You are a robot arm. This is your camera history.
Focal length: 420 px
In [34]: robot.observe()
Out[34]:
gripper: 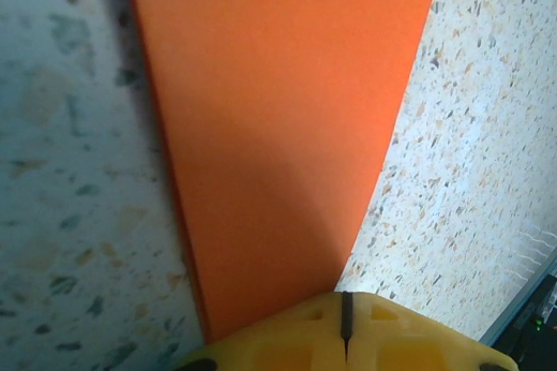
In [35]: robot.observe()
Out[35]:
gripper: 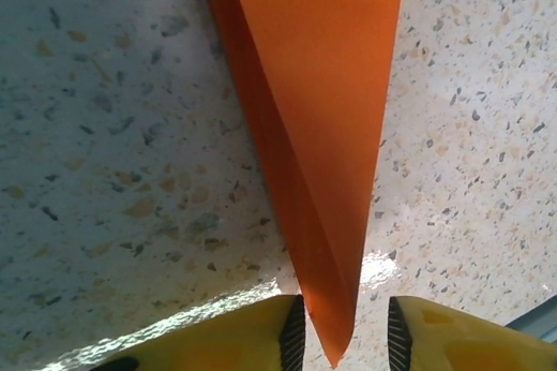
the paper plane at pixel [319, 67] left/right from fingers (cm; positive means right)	-0.5
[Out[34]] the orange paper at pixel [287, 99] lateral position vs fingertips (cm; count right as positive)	-0.9
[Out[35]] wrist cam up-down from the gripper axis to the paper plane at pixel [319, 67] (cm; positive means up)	+5.3
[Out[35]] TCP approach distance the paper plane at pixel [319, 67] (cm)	1.0
